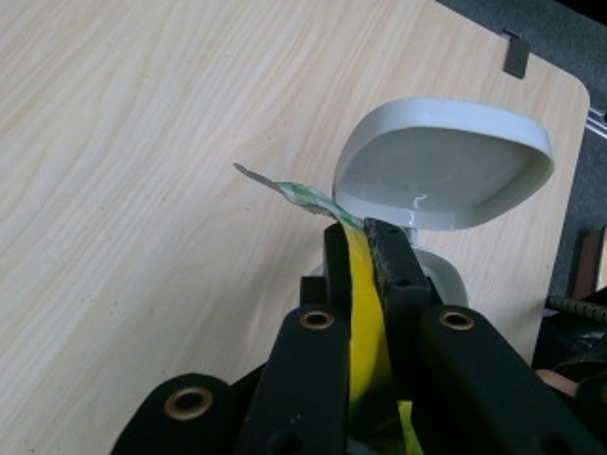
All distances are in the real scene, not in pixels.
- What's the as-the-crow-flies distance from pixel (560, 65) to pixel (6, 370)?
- 62.5 in.
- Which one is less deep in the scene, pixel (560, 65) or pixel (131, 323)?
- Pixel (131, 323).
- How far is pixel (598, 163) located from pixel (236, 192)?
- 51.6 in.
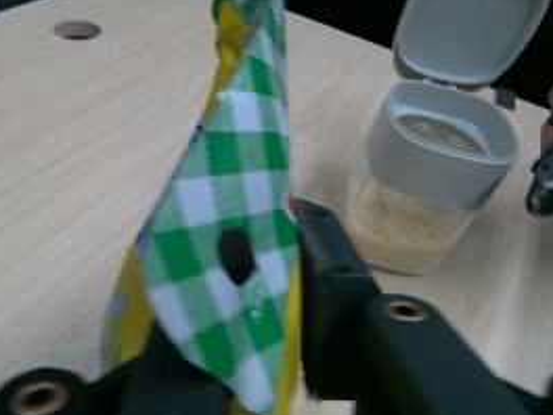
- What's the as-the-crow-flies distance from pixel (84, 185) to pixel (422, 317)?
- 11.4 in.
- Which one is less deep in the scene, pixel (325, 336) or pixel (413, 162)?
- Pixel (325, 336).
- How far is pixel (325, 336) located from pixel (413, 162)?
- 7.7 in.
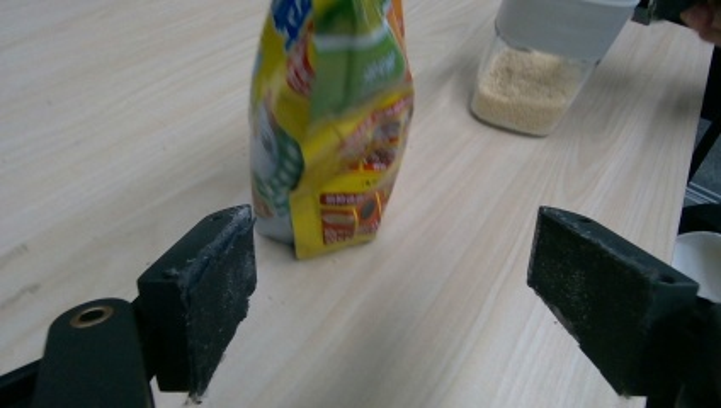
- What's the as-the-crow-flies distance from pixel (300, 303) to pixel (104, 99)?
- 8.6 in.
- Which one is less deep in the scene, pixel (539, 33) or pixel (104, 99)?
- Pixel (539, 33).
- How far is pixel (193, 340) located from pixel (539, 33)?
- 10.0 in.
